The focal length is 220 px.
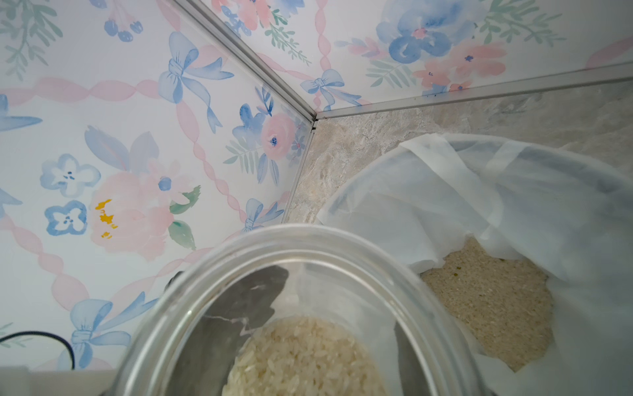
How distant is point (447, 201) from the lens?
20.7 centimetres

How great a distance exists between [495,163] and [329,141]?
533 mm

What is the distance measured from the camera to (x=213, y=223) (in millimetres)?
598

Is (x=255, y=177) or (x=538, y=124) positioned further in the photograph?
(x=255, y=177)

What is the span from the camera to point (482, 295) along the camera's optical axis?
1.059ft

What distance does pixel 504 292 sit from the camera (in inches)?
12.16

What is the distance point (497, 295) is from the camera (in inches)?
12.29

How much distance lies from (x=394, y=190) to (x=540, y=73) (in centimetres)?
41.2

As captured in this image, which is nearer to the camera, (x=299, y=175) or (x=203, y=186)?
(x=203, y=186)

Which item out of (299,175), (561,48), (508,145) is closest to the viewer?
(508,145)

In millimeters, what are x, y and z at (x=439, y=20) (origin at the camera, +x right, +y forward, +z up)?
(225, 362, 271)

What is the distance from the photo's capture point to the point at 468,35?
0.368 meters

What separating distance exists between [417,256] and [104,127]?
580 mm

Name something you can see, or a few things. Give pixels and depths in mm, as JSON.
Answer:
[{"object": "held jar", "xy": [205, 274], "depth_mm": 67}]

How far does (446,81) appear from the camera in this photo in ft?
1.513

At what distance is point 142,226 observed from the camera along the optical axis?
1.594ft

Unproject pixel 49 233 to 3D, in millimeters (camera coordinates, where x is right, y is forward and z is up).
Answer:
(-444, 389, -58)

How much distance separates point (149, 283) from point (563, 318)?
0.713 m
